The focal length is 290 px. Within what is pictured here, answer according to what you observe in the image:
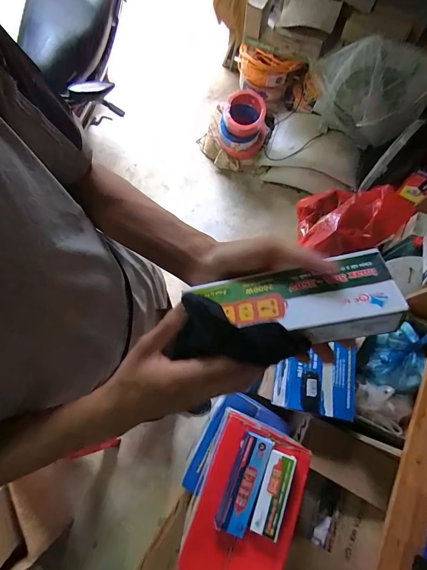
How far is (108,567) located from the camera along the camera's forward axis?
1153 millimetres

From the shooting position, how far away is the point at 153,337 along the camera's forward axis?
0.266m

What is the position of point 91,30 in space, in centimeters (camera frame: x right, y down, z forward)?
(-53.1, -110.1, 123.8)

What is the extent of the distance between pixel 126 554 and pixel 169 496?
0.928ft

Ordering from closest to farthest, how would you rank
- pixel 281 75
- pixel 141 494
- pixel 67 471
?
pixel 67 471 → pixel 141 494 → pixel 281 75

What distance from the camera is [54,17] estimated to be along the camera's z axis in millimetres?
1109

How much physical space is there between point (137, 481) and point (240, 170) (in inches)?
64.85

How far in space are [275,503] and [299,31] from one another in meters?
1.851

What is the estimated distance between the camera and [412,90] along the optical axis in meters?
1.299

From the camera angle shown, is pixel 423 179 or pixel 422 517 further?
pixel 423 179

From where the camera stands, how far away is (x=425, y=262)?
114.8 cm

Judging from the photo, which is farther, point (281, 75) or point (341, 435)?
point (281, 75)

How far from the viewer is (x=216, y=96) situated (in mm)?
1835

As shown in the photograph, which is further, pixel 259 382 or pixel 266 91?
pixel 266 91

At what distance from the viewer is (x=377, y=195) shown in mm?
1301

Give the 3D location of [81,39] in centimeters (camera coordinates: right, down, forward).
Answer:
(-56.5, -104.6, 121.7)

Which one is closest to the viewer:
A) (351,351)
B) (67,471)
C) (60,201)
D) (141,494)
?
(60,201)

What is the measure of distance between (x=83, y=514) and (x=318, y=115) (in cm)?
225.5

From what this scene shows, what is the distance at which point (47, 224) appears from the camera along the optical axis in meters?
0.249

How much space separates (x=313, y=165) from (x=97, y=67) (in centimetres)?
117.7

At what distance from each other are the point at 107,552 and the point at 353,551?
95.7cm

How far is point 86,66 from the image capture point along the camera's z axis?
1270mm

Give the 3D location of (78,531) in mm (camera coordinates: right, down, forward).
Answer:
(-576, 1042, 1213)
